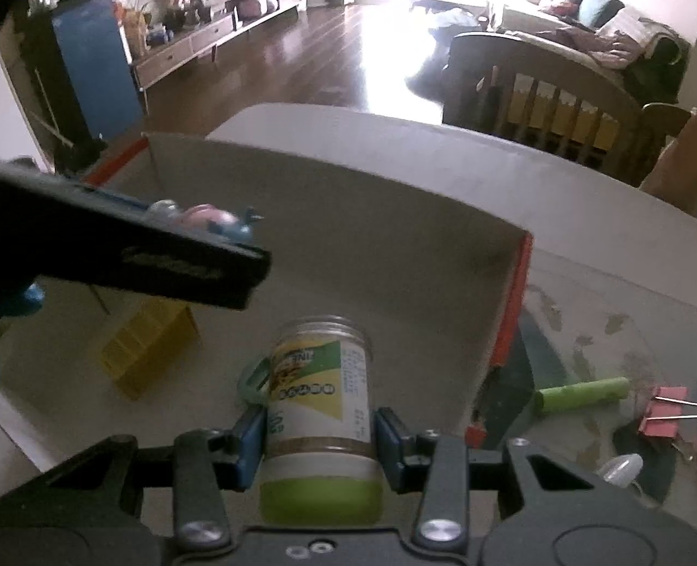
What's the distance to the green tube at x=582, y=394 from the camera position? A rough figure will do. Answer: 24 cm.
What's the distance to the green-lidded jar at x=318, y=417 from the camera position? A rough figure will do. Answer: 12 cm.
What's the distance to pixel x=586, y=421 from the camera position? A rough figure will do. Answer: 24 cm.
